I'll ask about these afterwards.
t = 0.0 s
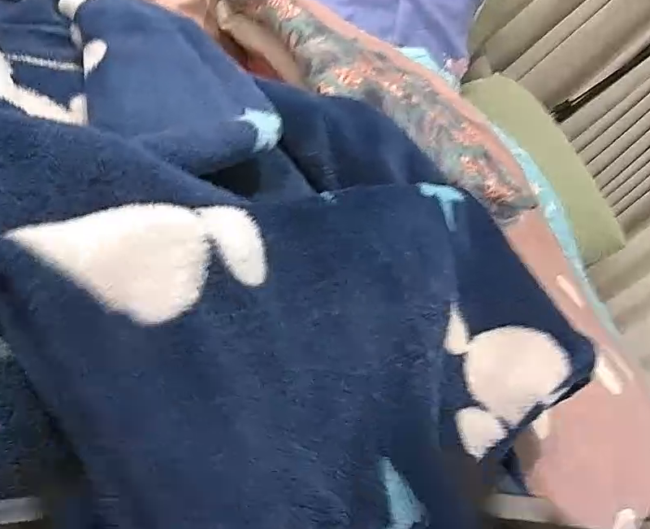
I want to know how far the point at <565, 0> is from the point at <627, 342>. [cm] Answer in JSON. {"result_cm": 99.1}
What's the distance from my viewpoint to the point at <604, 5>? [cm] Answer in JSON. {"result_cm": 113.9}
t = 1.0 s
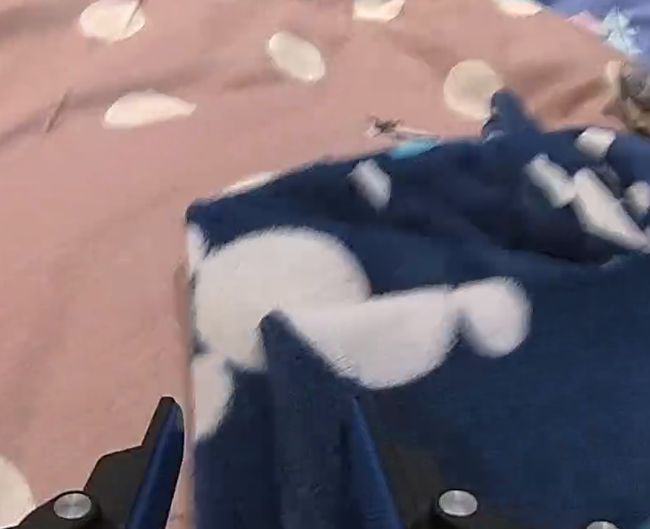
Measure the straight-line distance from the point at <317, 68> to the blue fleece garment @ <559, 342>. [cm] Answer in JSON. {"result_cm": 41.8}
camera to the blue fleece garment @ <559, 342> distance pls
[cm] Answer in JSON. {"result_cm": 15.4}
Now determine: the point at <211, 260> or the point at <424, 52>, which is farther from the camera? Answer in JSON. {"result": "point at <424, 52>"}
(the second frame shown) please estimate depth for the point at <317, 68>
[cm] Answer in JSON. {"result_cm": 49.4}
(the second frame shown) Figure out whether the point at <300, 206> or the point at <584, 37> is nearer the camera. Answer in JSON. {"result": "point at <300, 206>"}
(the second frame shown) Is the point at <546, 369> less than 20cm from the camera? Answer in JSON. {"result": true}
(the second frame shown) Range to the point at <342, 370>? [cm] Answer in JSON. {"result_cm": 14.0}
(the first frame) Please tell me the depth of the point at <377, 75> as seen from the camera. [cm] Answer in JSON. {"result_cm": 31.9}
